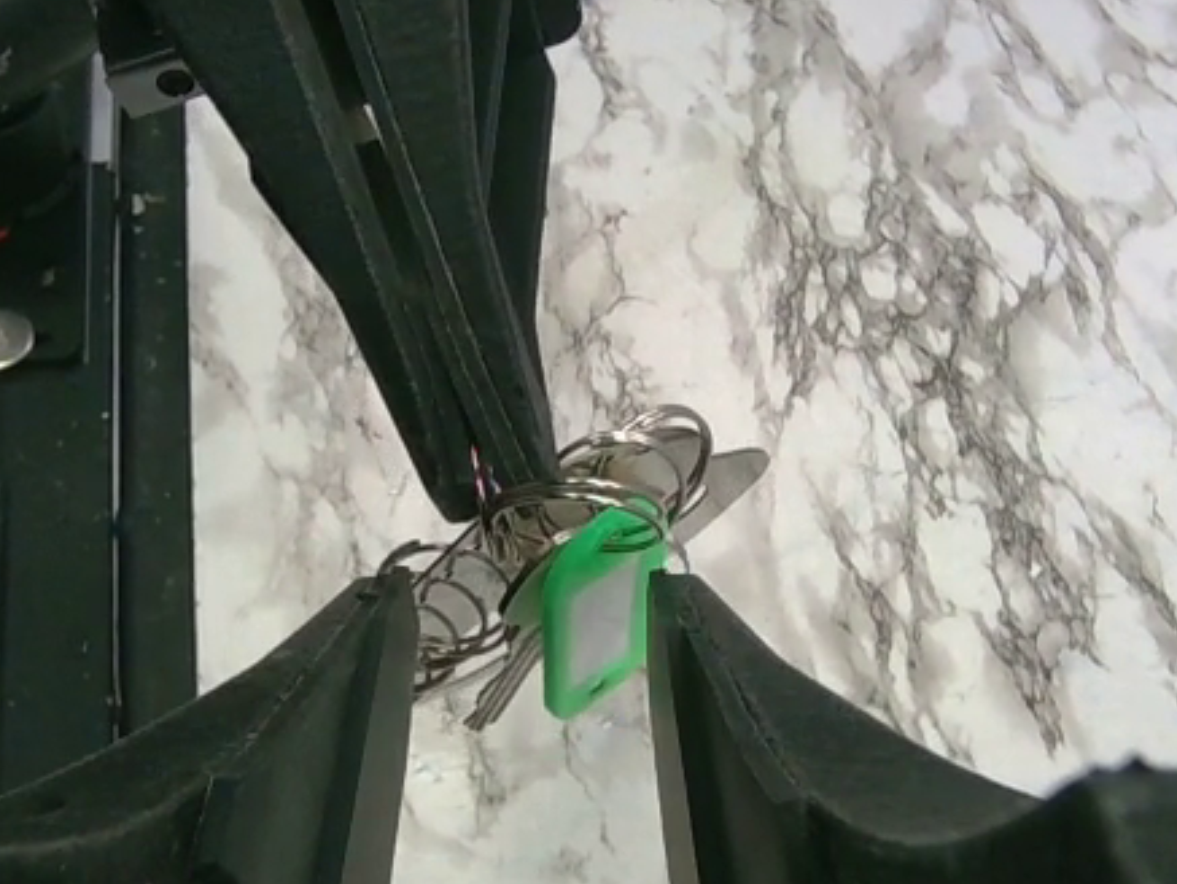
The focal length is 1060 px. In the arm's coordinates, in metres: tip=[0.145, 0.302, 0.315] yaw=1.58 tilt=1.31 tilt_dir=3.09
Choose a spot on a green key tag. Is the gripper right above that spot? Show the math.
Green key tag: at (599, 572)
Going straight down, the gripper lands at: (523, 604)
Error right in the image ≈ 0.010 m
Error up in the image ≈ 0.005 m
Image right, in the arm's axes = (cos(yaw), sin(yaw)) = (cos(1.58), sin(1.58)) = (-0.009, 1.000)
Image up, in the arm's axes = (-sin(yaw), cos(yaw)) = (-1.000, -0.009)
Move = error right × image right + error up × image up = 0.010 × (-0.009, 1.000) + 0.005 × (-1.000, -0.009) = (-0.005, 0.010) m
Goal = tip + move = (0.145, 0.302) + (-0.005, 0.010) = (0.140, 0.312) m
Length of the move = √((-0.005)² + 0.010²) = 0.011 m
Lined up (within 0.02 m)? 0.011 < 0.02, so yes
